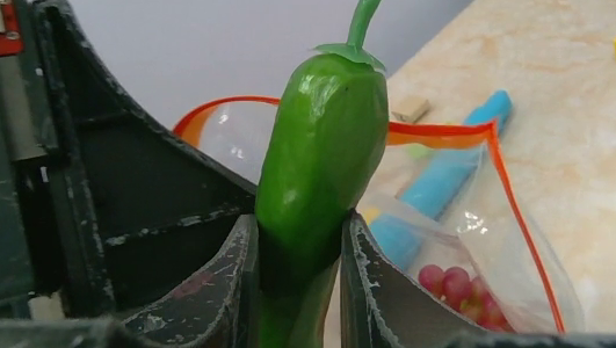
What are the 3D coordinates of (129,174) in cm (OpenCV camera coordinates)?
(-5.7, 0.0, 16.0)

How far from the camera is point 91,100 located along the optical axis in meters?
0.16

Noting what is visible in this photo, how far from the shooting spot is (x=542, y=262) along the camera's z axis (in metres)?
0.35

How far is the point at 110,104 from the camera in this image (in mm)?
158

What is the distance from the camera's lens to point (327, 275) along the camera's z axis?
0.14 meters

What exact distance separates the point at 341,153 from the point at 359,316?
0.06 meters

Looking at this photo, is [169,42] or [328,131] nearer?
[328,131]

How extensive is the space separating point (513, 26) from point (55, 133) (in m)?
0.58

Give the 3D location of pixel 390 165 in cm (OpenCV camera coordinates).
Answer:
(8.6, -0.9, 52.3)

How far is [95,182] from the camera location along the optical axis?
0.15m

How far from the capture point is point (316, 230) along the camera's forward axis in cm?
13.2

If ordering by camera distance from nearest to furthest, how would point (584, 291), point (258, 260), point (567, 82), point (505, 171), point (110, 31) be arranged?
point (258, 260)
point (584, 291)
point (505, 171)
point (567, 82)
point (110, 31)

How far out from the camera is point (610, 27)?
0.50 metres

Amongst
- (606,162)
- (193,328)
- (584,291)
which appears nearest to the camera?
(193,328)

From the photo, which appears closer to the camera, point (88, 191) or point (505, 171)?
point (88, 191)

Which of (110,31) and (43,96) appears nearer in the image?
(43,96)

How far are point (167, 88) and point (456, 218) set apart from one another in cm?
35.4

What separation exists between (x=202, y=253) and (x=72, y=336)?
0.451 ft

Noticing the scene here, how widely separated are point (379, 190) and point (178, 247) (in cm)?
35.3

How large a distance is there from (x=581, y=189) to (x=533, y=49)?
22.0cm

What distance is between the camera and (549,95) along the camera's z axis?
0.47m

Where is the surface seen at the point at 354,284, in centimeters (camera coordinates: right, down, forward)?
(0.9, 2.1, 9.6)

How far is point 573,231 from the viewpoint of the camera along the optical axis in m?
0.36
